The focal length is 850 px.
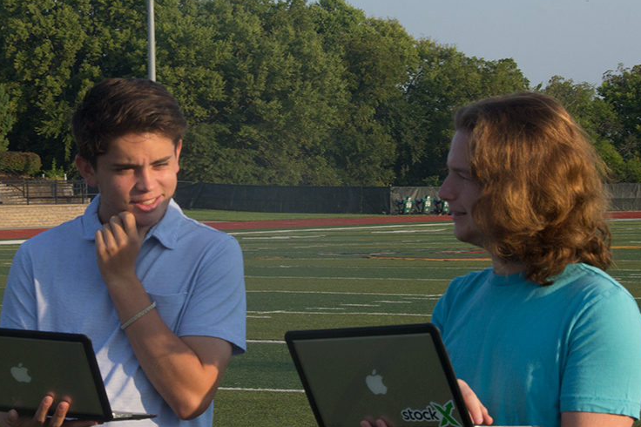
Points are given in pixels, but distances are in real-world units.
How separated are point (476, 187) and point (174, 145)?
0.82 m

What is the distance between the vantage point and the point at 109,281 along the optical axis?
1.99 m

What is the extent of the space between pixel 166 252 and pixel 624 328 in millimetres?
1098

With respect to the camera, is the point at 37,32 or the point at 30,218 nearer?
the point at 30,218

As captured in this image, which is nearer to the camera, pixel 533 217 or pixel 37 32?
pixel 533 217

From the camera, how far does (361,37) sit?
7206cm

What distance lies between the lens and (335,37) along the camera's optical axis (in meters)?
76.3

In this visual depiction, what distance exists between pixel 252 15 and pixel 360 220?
2705 centimetres

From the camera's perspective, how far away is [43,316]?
6.98 ft

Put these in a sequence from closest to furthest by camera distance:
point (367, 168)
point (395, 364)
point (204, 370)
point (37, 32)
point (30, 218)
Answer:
point (395, 364) → point (204, 370) → point (30, 218) → point (37, 32) → point (367, 168)

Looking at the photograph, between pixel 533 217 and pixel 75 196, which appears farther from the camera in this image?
pixel 75 196

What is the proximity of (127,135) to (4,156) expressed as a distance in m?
45.1

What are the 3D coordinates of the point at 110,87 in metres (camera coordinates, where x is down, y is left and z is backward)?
(-0.32, 0.54, -2.16)

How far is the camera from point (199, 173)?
186 feet

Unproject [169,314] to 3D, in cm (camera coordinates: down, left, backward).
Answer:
(25, 37, -209)

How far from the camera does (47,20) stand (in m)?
54.3

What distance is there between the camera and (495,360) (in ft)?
6.32

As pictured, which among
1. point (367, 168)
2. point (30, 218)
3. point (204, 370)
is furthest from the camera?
point (367, 168)

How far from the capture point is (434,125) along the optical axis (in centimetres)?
6740

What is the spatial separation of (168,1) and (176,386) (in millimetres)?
60441

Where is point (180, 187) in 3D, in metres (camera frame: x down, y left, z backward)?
(-1.55, 8.42, -50.77)

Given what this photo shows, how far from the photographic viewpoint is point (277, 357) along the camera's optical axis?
295 inches

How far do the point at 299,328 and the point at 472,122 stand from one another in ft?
23.1
